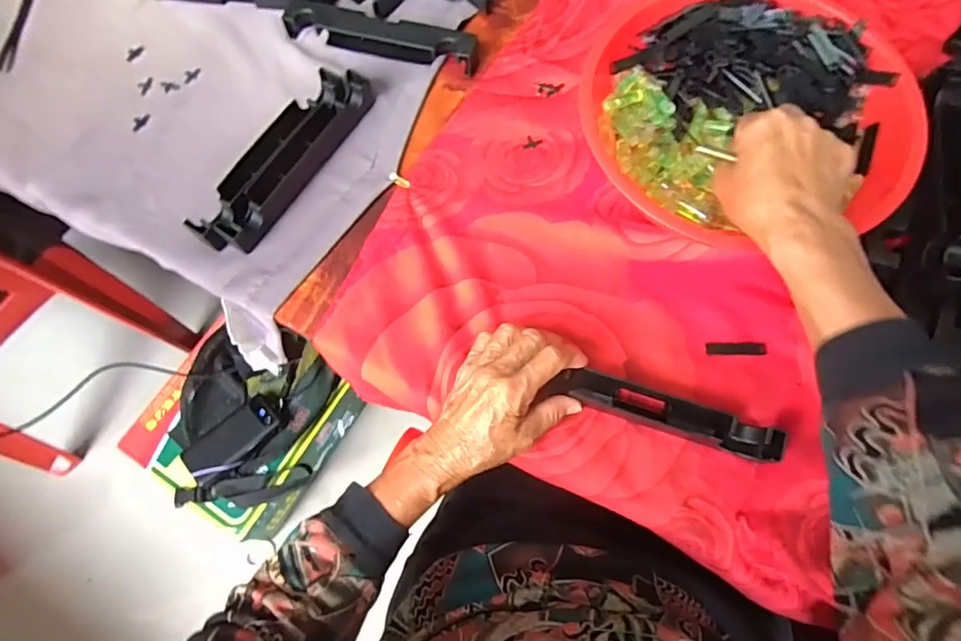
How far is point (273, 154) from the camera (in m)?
0.463
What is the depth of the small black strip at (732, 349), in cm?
41.5
